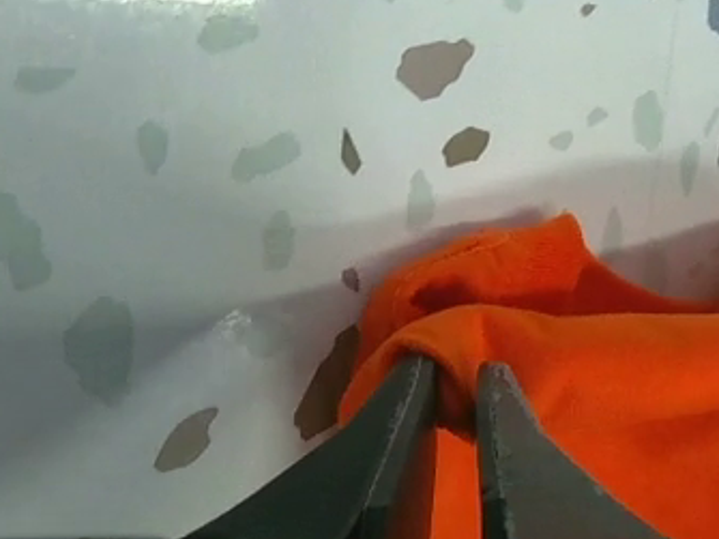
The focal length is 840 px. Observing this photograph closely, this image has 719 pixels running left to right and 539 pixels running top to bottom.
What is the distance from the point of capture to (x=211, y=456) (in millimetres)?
168

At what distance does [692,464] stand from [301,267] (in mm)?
106

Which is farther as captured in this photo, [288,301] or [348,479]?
[288,301]

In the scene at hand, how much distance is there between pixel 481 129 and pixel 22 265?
0.097 m

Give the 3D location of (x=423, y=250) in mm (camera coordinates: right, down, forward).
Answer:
(15, -4, 186)

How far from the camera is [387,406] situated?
0.115 metres

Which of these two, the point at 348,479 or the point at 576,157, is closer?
the point at 348,479

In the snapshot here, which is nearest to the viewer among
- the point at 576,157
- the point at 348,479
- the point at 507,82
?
the point at 348,479

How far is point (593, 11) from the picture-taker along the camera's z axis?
7.80 inches

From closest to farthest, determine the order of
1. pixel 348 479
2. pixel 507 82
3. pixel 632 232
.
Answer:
pixel 348 479 < pixel 507 82 < pixel 632 232

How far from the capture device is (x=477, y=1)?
176 millimetres

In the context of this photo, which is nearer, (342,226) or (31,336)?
(31,336)

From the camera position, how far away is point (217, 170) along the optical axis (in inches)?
5.98

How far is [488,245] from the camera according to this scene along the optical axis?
0.187 m

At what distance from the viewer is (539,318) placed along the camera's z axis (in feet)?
0.554

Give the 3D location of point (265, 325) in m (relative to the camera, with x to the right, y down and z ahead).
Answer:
(-0.018, 0.011, 0.167)

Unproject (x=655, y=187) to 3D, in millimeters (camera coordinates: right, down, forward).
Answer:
(86, -24, 233)

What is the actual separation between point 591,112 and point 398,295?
2.94 inches

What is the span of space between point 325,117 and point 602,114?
85mm

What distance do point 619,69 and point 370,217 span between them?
0.278ft

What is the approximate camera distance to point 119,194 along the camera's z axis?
0.143m

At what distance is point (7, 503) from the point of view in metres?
0.147

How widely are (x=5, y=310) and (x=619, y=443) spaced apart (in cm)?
12.9
